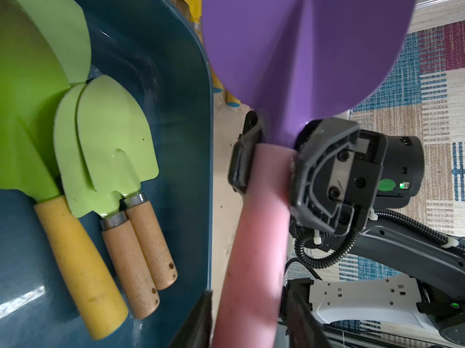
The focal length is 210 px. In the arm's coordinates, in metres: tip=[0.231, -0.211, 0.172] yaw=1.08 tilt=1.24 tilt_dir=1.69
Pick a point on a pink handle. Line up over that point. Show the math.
Pink handle: at (252, 291)
Going straight down, the gripper lands at: (84, 251)
Gap right in the image: about -0.020 m, after correcting for the viewing angle (in raw pixels, the point is right of the landing spot)
Gap up in the image: about 0.006 m, after correcting for the viewing angle (in raw pixels, the point is below the landing spot)
Image right, in the arm's axes = (cos(yaw), sin(yaw)) = (cos(1.08), sin(1.08)) = (0.471, 0.882)
Image up, in the arm's axes = (-sin(yaw), cos(yaw)) = (-0.882, 0.471)
Move = gap right * image right + gap up * image up = -0.020 * (0.471, 0.882) + 0.006 * (-0.882, 0.471) = (-0.015, -0.015) m
New position = tip + move = (0.231, -0.211) + (-0.015, -0.015) = (0.216, -0.226) m
Distance to move = sqrt((-0.015)^2 + (-0.015)^2) = 0.021 m
Already lined up (within 0.02 m)? 0.021 >= 0.02, so no
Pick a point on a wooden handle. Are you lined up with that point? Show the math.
Wooden handle: at (141, 213)
Going straight down, the gripper lands at: (84, 251)
Gap right in the image: about 0.044 m
Gap up in the image: about 0.022 m
Image right, in the arm's axes = (cos(yaw), sin(yaw)) = (cos(1.08), sin(1.08)) = (0.471, 0.882)
Image up, in the arm's axes = (-sin(yaw), cos(yaw)) = (-0.882, 0.471)
Move = gap right * image right + gap up * image up = 0.044 * (0.471, 0.882) + 0.022 * (-0.882, 0.471) = (0.001, 0.049) m
New position = tip + move = (0.231, -0.211) + (0.001, 0.049) = (0.232, -0.162) m
Distance to move = sqrt(0.001^2 + 0.049^2) = 0.049 m
Lined up (within 0.02 m)? 0.049 >= 0.02, so no
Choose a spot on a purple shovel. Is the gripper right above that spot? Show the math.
Purple shovel: at (319, 40)
Going straight down, the gripper lands at: (84, 251)
Gap right in the image: about -0.008 m, after correcting for the viewing angle (in raw pixels, the point is right of the landing spot)
Gap up in the image: about 0.099 m
Image right, in the arm's axes = (cos(yaw), sin(yaw)) = (cos(1.08), sin(1.08)) = (0.471, 0.882)
Image up, in the arm's axes = (-sin(yaw), cos(yaw)) = (-0.882, 0.471)
Move = gap right * image right + gap up * image up = -0.008 * (0.471, 0.882) + 0.099 * (-0.882, 0.471) = (-0.091, 0.040) m
New position = tip + move = (0.231, -0.211) + (-0.091, 0.040) = (0.140, -0.171) m
Distance to move = sqrt((-0.091)^2 + 0.040^2) = 0.099 m
Lined up (within 0.02 m)? 0.099 >= 0.02, so no
